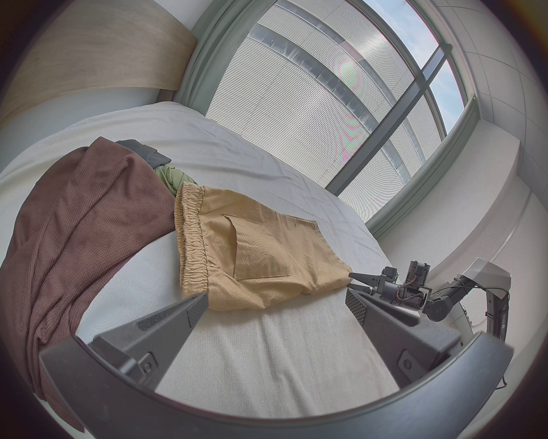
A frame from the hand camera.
Next: the surface at 352,161 or the surface at 198,216, which is closer to the camera? Tell me briefly.
Answer: The nearer one is the surface at 198,216.
Tell me the distance between the surface at 169,329 and the surface at 286,159. Round it. Tell me briefly.
Answer: Approximately 52 inches.
What's the 3D distance the surface at 352,161 to the surface at 350,135? Round it. Tell me briefly.
Answer: approx 10 inches
How far is the surface at 286,159 from where the picture was taken? Round it. Tell me briefly.
Answer: That's 49 inches.
What's the as-the-crow-flies distance from the surface at 190,283 to the surface at 387,172? Round it. Tell me briefly.
Answer: 74 inches or so.
